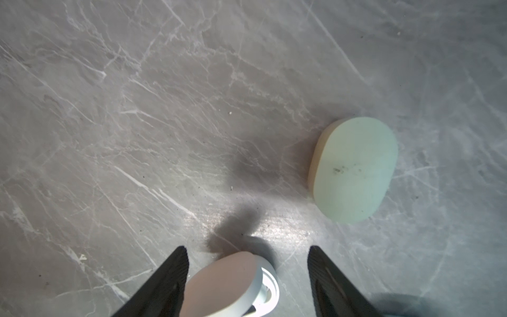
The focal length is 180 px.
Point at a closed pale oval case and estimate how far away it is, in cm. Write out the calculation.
Location: (354, 168)
Endpoints: (335, 221), (367, 116)
Size in pixels = sqrt((367 - 335)^2 + (221 - 116)^2) = 110 px
Actual size ≈ 5.9 cm
Depth = focal length * actual size / size in pixels = 180 * 5.9 / 110 = 9.7 cm
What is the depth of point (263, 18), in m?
0.116
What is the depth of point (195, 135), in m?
0.133
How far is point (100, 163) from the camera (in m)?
0.145
